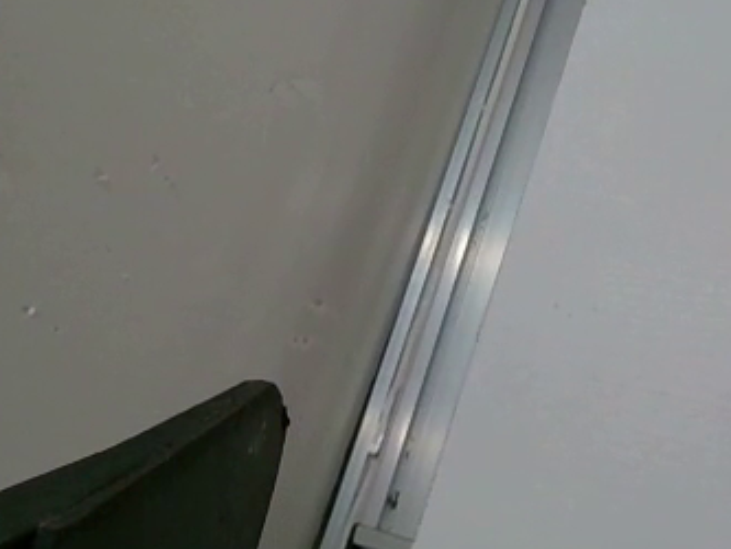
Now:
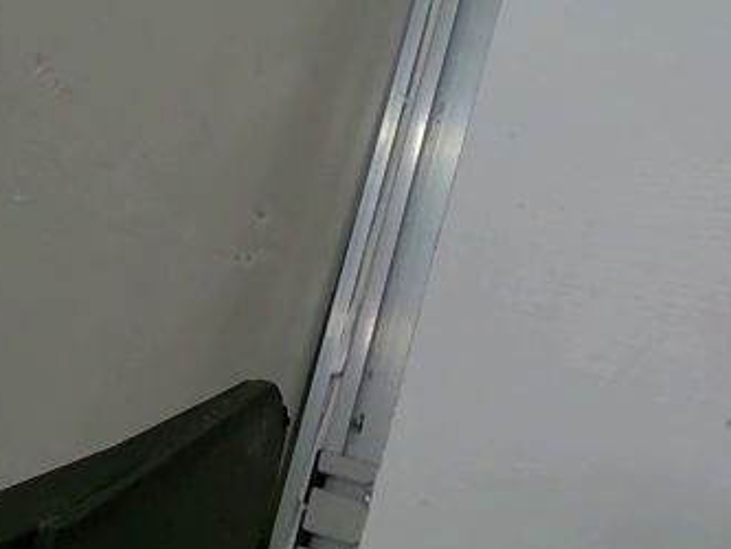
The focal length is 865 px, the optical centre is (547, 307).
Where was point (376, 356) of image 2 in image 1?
[414, 439]
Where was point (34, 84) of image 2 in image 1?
[149, 179]
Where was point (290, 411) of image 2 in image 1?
[328, 487]
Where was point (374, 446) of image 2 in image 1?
[408, 522]
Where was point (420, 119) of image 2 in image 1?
[465, 225]
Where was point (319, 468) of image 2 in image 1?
[354, 541]
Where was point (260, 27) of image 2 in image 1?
[333, 138]
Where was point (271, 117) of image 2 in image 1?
[335, 216]
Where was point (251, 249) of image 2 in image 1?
[307, 333]
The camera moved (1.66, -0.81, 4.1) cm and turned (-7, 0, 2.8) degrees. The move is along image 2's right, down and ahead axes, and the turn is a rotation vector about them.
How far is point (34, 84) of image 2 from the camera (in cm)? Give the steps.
In image 1: (149, 179)
Lens distortion: too large to triangulate
Estimated depth ≈ 31.1 cm
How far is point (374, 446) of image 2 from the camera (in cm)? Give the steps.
In image 1: (408, 522)
Lens distortion: small
Corrected for the turn = (408, 522) rotated by (7, 0, -2.8) degrees = (419, 419)
Parallax in x = 419 − 374 = 45 px
Pixels from centre = 419 − 547 = -128 px
Depth = (focal length × move right − pixels from centre × move ahead) ÷ parallax = (865 × 1.66 − (-128) × 4.1) ÷ 45 = (1435.9 − (-524.8)) ÷ 45 = 1960.7 ÷ 45 = 43.6 cm
